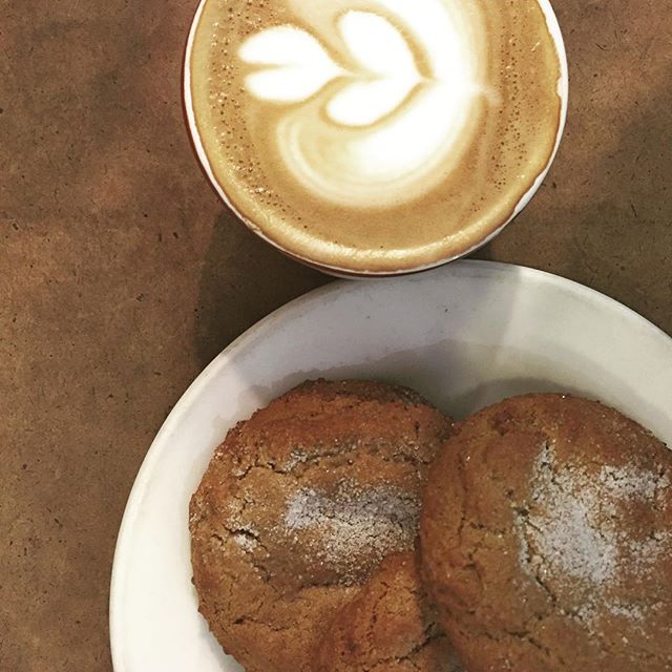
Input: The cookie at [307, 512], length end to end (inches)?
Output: 3.0 inches
